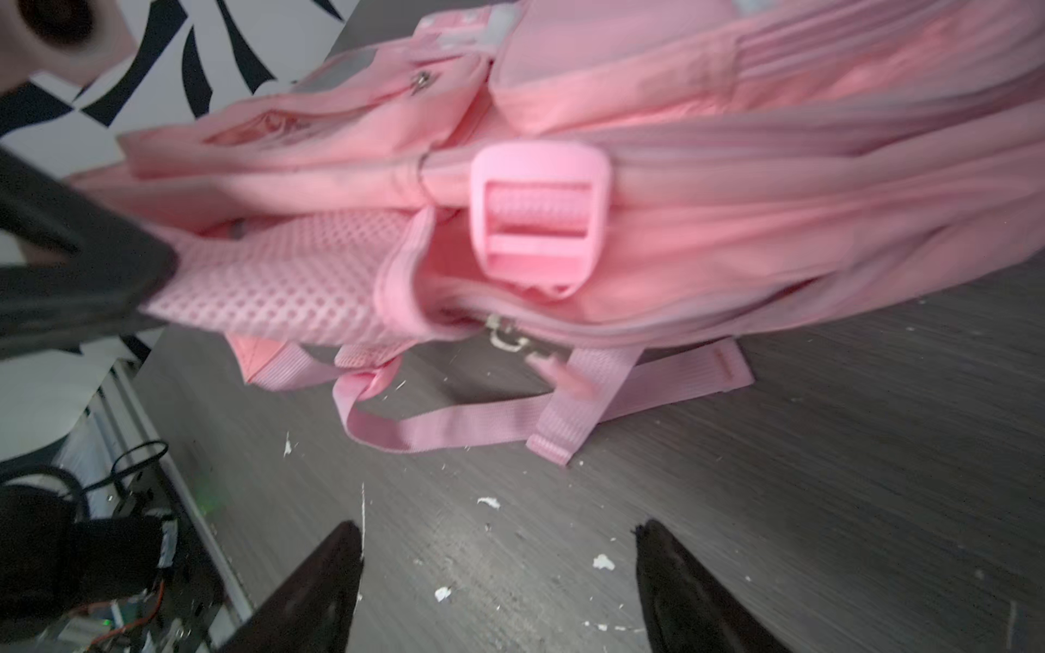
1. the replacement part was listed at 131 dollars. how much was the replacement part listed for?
131 dollars
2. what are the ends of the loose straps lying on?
the dark, scuffed surface
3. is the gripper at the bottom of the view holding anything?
no, there's nothing between its two black fingers.
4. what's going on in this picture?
a pink fabric bag with straps, zips and a plastic buckle is seen up close above a dark, scuffed surface, with black gripper parts at the edges.
5. need width of the buckle near (540, 220)
3.6 centimetres
